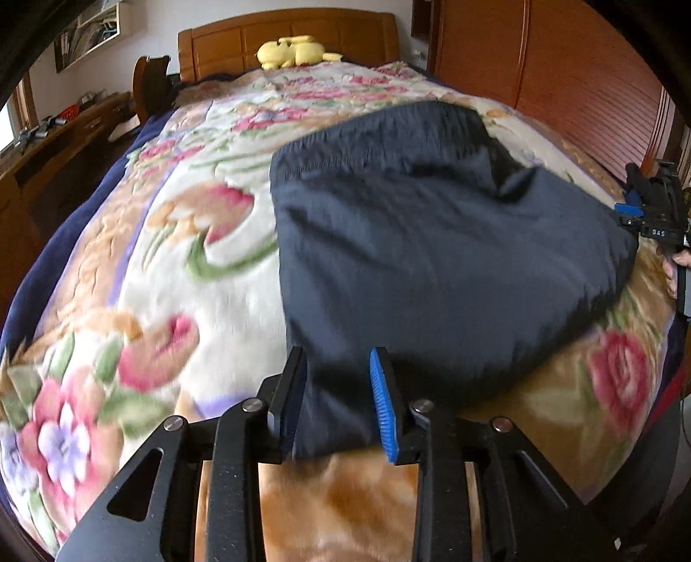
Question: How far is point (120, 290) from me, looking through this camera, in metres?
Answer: 0.220 metres

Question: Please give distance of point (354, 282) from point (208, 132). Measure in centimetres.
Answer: 64.7 centimetres

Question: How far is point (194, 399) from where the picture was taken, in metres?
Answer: 0.152 metres

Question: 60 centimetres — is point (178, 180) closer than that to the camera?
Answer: yes

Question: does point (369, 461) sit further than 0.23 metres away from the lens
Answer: no

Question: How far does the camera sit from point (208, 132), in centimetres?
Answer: 54.1 centimetres

